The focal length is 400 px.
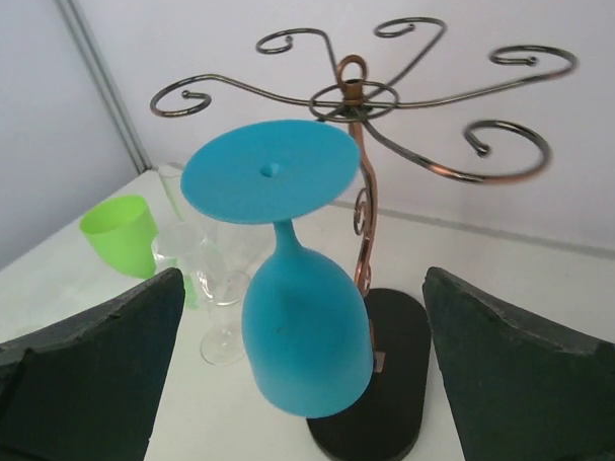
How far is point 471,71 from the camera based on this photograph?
0.500 metres

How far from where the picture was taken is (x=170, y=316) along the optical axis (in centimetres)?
13.4

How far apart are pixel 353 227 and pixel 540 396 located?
0.590 m

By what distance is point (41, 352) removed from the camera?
7.5 centimetres

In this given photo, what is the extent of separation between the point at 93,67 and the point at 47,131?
0.549ft

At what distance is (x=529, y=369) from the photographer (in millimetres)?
79

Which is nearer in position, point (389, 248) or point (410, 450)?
point (410, 450)

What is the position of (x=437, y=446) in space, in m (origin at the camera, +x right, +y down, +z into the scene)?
(0.125, 0.208, 0.378)

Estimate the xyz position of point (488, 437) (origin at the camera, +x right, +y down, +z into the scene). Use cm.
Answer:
(4.5, 5.1, 9.7)

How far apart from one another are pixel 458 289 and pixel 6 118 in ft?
2.931

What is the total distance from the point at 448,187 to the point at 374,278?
0.637 ft

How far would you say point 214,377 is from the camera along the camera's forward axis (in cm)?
47.5

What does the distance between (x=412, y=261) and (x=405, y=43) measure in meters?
0.300

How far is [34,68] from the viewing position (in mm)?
753

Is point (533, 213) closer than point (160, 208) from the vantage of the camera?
Yes

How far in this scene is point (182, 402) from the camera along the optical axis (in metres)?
0.455

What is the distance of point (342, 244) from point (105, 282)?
1.289ft

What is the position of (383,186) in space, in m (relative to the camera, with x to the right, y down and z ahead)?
(0.131, -0.075, 0.683)

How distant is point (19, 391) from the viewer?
0.064 metres

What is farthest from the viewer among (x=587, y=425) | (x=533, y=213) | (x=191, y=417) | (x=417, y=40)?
(x=533, y=213)

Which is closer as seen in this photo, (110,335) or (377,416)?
(110,335)

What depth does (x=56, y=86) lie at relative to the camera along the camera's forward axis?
794 millimetres

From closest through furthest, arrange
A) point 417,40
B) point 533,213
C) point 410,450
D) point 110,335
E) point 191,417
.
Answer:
point 110,335, point 410,450, point 191,417, point 417,40, point 533,213
